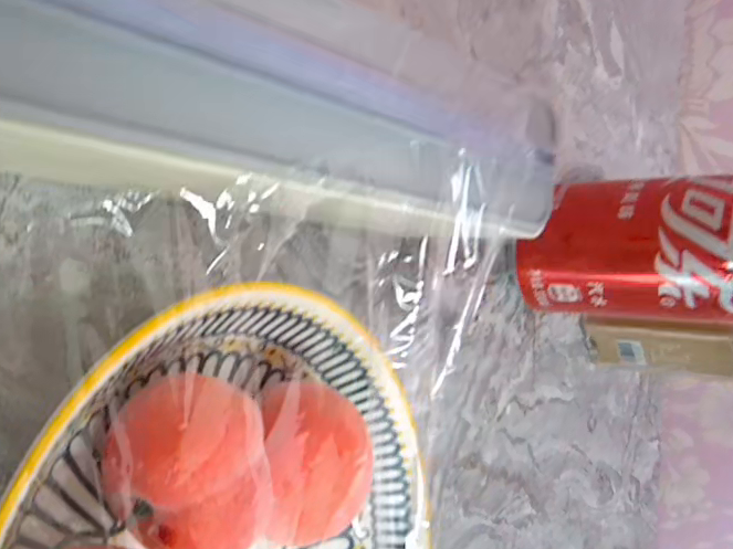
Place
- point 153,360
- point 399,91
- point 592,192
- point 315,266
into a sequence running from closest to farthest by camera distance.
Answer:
point 153,360 → point 399,91 → point 315,266 → point 592,192

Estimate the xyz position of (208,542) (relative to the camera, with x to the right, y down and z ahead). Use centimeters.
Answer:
(-4.2, 6.7, 19.2)

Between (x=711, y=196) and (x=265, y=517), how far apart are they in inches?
10.73

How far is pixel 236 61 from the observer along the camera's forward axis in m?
0.174

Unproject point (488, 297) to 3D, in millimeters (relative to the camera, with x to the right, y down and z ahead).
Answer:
(58, 12, 429)

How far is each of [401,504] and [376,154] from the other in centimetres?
14.0

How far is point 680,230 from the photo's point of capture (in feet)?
1.292

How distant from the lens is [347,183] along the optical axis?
0.221m

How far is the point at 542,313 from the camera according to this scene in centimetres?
48.5

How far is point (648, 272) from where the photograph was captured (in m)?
0.402

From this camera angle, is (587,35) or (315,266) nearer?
(315,266)

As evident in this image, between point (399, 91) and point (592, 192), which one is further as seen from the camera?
point (592, 192)

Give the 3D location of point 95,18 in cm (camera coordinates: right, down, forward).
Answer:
(-5.4, -4.8, 14.1)

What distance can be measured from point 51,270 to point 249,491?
8.1 centimetres

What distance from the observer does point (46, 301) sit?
0.200 metres

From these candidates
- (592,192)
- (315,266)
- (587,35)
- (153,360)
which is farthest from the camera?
(587,35)

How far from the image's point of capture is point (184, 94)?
164mm

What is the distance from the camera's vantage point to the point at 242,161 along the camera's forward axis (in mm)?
185

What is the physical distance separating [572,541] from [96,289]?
0.414 m

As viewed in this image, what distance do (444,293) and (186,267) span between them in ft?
0.566

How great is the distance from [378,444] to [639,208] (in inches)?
7.35

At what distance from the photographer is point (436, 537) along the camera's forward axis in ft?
1.283
